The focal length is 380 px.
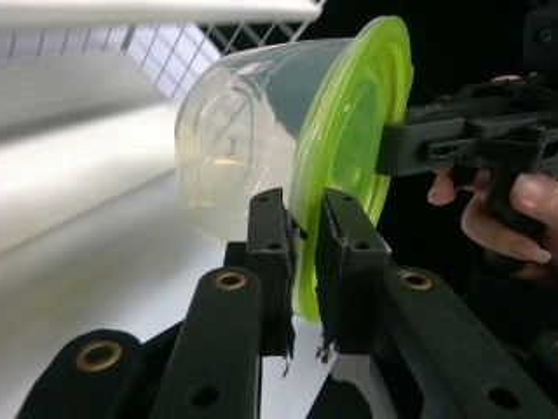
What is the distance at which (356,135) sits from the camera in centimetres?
16.6

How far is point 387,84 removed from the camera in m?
0.159

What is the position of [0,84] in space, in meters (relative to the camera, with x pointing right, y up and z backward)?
(-0.229, 0.103, -0.301)

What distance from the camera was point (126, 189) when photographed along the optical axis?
0.325 metres

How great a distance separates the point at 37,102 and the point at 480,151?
0.335 meters

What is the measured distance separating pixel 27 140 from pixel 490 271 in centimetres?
35.2

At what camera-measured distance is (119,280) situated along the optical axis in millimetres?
291

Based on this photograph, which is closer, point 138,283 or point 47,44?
point 138,283

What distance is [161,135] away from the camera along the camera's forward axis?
385mm

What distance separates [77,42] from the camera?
0.383 meters

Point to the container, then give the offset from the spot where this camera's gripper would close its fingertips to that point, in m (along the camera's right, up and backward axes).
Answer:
[306,164], offset (0.002, 0.019, 0.014)

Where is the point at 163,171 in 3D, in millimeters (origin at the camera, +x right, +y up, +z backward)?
(-112, 36, -360)

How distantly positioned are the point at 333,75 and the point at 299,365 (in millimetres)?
307

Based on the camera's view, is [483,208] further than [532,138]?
Yes

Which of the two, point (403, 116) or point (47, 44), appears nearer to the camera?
point (403, 116)

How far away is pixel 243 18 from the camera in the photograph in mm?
227

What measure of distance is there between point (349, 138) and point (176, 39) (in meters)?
0.448

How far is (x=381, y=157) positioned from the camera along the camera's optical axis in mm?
182
